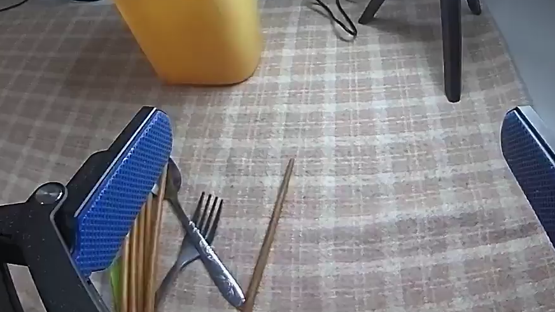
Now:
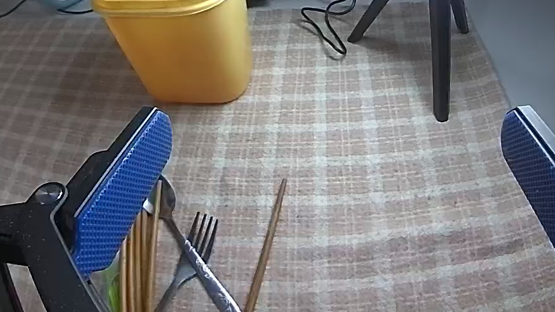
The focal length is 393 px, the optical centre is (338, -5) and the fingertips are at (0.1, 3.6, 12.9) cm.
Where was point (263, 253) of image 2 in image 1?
[267, 235]
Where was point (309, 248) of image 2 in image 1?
[315, 230]
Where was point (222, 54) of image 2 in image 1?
[231, 34]
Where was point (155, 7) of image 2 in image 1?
out of view
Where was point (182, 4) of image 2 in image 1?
out of view
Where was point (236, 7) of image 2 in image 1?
out of view
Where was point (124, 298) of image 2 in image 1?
[125, 281]
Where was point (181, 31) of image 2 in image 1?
[190, 10]
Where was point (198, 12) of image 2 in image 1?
out of view
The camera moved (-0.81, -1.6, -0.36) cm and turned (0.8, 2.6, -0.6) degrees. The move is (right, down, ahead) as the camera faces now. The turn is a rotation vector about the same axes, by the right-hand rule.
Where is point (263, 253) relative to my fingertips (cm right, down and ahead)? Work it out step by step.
Match in image 1: (267, 235)
Lens distortion: too large to triangulate
Estimated depth ≈ 25.5 cm
Right of the camera ≈ -5.9 cm
Down from the camera ≈ 20.1 cm
Offset = (right, down, depth) - fingertips = (-5.9, 20.1, 25.5) - (0.1, 3.6, 12.9) = (-6.0, 16.5, 12.6) cm
Would the fingertips close on that exact spot? no
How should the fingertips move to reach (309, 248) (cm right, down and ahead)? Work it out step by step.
Match in image 1: (315, 230)
Lens distortion: too large to triangulate
Estimated depth ≈ 26.1 cm
Right of the camera ≈ -2.3 cm
Down from the camera ≈ 19.8 cm
Offset = (right, down, depth) - fingertips = (-2.3, 19.8, 26.1) - (0.1, 3.6, 12.9) = (-2.4, 16.2, 13.2) cm
Would the fingertips close on that exact spot? no
